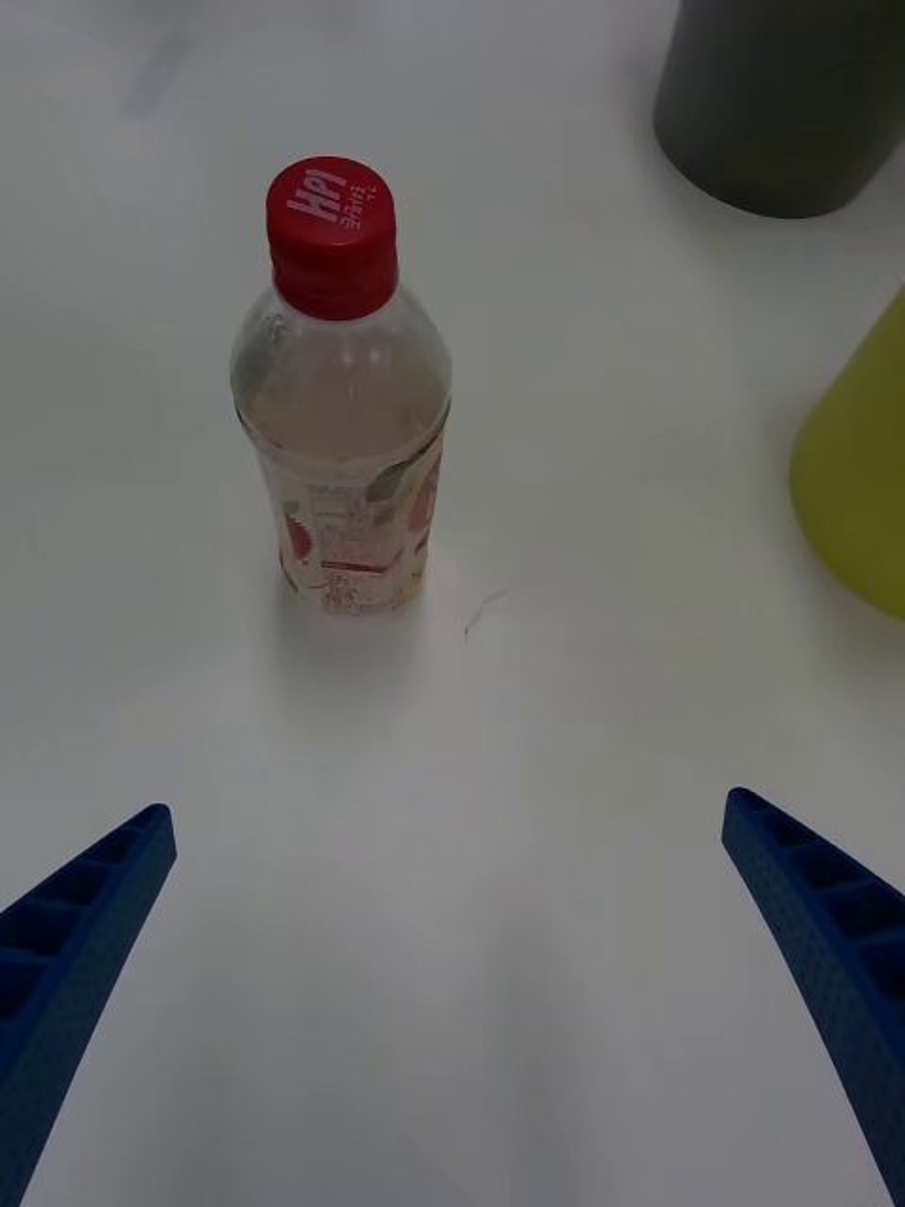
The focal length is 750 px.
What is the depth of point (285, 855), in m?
0.31
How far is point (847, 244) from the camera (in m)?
0.48
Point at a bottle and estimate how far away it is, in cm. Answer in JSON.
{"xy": [344, 400], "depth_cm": 20.1}
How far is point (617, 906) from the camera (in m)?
0.32
